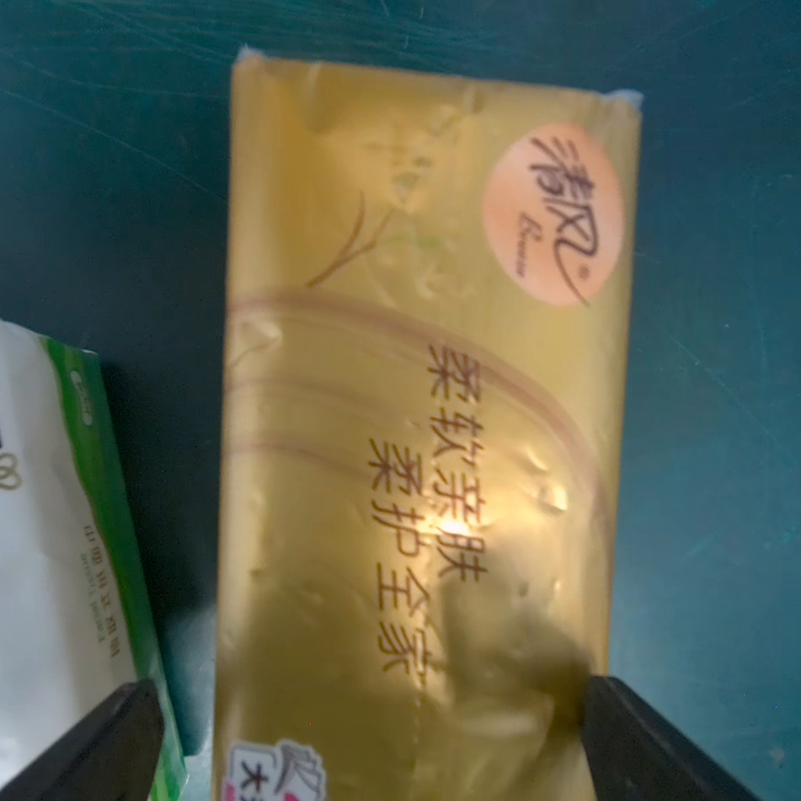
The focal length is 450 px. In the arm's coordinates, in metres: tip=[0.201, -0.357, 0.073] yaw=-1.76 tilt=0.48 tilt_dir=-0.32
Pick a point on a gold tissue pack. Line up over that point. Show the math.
Gold tissue pack: pixel (432, 201)
Spot straight below the gripper: (370, 676)
Error right in the image ≈ 0.011 m
Error up in the image ≈ 0.088 m
Image right, in the arm's axes = (cos(yaw), sin(yaw)) = (cos(-1.76), sin(-1.76)) = (-0.188, -0.982)
Image up, in the arm's axes = (-sin(yaw), cos(yaw)) = (0.982, -0.188)
Move = error right × image right + error up × image up = 0.011 × (-0.188, -0.982) + 0.088 × (0.982, -0.188) = (0.084, -0.027) m
New position = tip + move = (0.201, -0.357) + (0.084, -0.027) = (0.285, -0.384) m
Distance to move = √(0.084² + (-0.027)²) = 0.088 m
Lined up before moving (within 0.02 m)? 0.088 ≥ 0.02, so no
